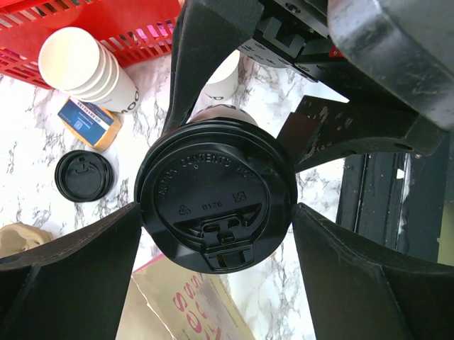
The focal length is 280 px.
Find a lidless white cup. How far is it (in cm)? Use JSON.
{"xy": [227, 78], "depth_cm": 40.5}
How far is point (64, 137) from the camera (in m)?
0.541
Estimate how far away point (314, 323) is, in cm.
11.2
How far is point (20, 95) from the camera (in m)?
0.564
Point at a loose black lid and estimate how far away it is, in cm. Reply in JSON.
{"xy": [83, 175], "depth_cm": 49.3}
